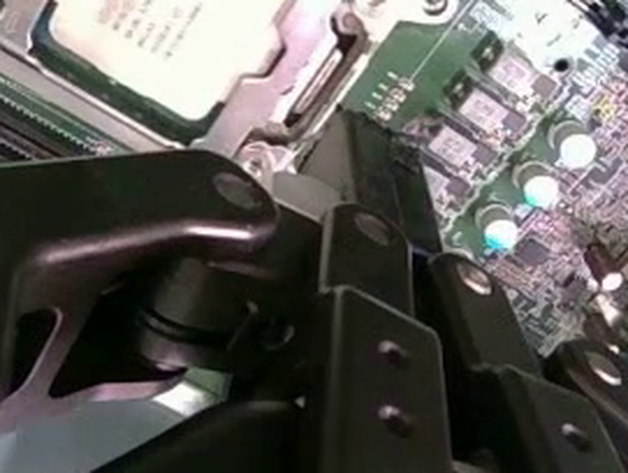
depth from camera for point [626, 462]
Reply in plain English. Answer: Relative to the camera, point [626, 462] sits at a depth of 0.107 meters.
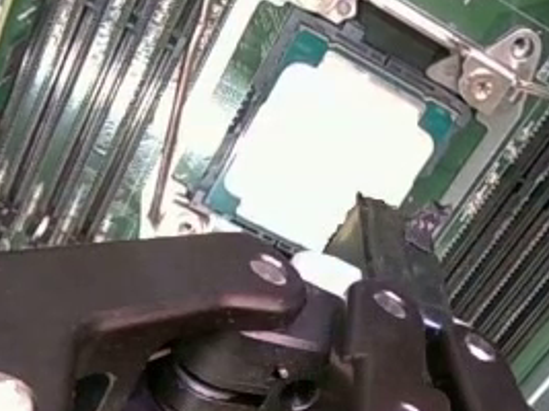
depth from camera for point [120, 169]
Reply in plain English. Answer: Relative to the camera, point [120, 169] sits at a depth of 0.217 meters.
